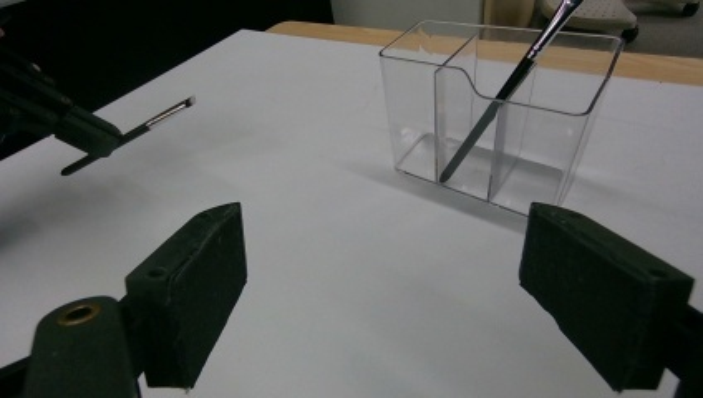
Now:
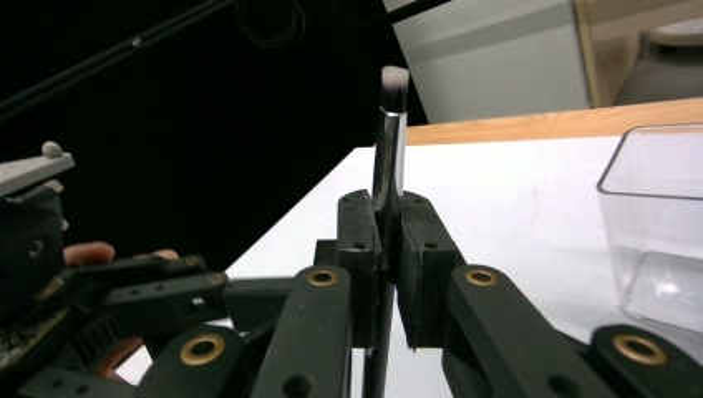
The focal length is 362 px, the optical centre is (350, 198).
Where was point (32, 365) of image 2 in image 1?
out of view
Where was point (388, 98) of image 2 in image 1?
moved
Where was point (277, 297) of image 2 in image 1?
moved
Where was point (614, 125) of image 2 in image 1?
hidden
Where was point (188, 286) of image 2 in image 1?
moved
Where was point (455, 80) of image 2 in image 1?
[370, 0]
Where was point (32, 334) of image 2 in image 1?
out of view
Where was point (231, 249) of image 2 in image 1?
hidden
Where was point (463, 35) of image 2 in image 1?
out of view
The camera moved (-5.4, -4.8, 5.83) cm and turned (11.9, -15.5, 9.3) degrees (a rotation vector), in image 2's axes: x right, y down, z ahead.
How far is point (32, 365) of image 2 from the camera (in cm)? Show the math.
Match in image 1: out of view, so can't triangulate
Depth ~ 12.0 cm
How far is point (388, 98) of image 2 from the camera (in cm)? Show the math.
Match in image 1: it moved, so can't triangulate
Depth ~ 8.9 cm
